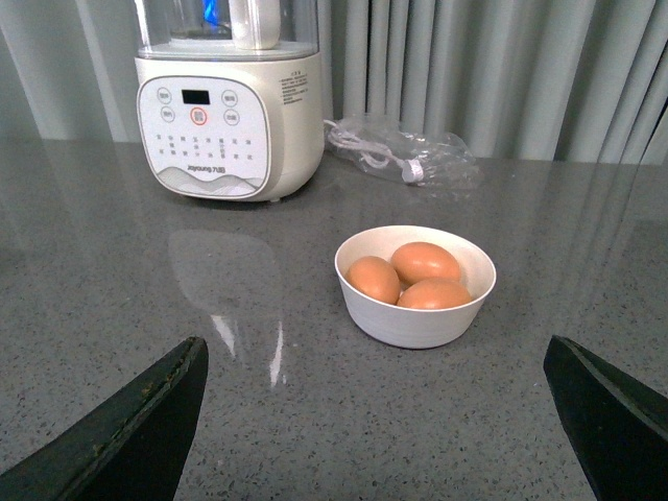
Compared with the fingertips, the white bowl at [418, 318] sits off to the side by 1.8 inches right.
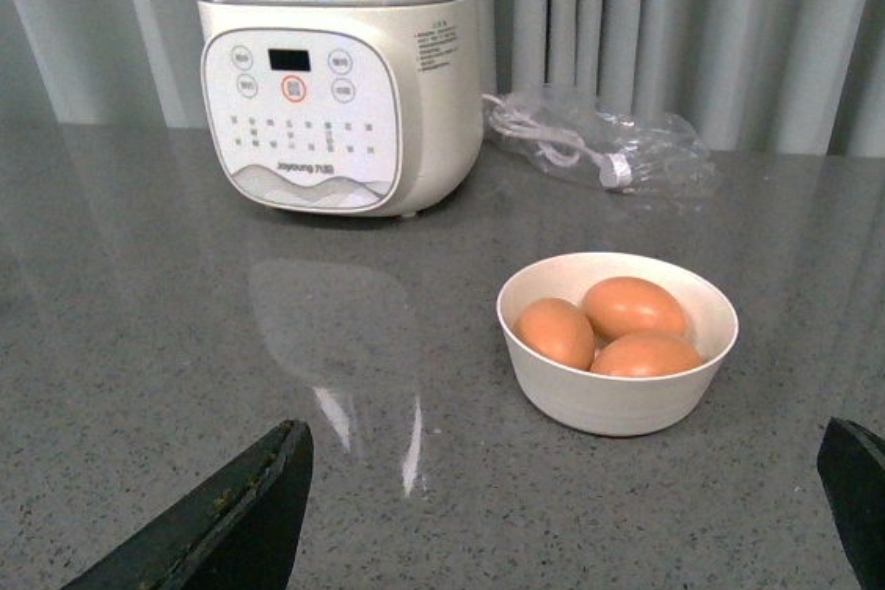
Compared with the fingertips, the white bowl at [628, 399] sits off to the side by 1.8 inches right.
